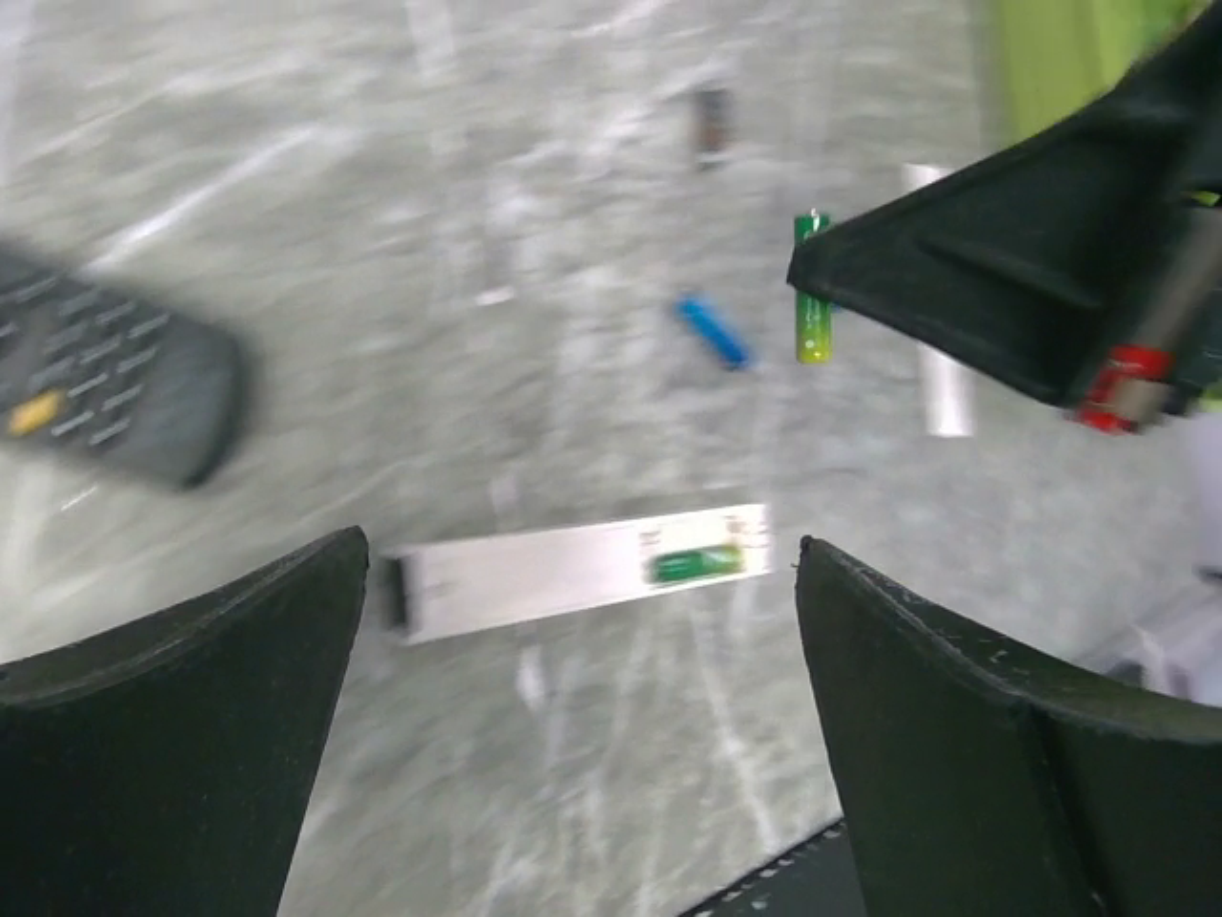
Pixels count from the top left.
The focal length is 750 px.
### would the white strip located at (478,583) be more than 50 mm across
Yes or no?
No

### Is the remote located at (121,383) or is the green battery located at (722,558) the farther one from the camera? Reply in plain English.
Measured from the camera, the farther of the remote located at (121,383) and the green battery located at (722,558) is the green battery.

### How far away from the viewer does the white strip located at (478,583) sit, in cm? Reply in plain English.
The depth of the white strip located at (478,583) is 23.9 cm.

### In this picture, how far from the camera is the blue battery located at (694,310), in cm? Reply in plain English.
Measured from the camera, the blue battery located at (694,310) is 31.2 cm away.

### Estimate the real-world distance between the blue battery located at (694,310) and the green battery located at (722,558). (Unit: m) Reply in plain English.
The 3D distance between the blue battery located at (694,310) and the green battery located at (722,558) comes to 0.103 m.

